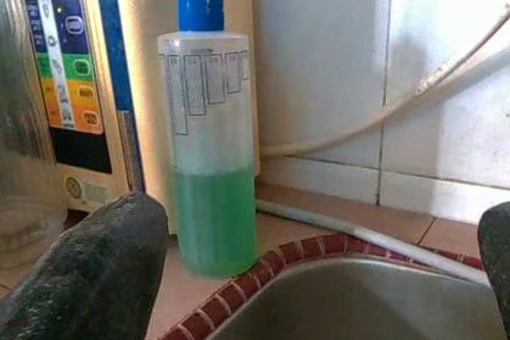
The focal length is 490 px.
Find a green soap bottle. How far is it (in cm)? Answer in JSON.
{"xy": [212, 135], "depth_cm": 32.3}
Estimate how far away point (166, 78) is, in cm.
31.8
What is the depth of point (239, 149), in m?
0.34
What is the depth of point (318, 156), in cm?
49.9
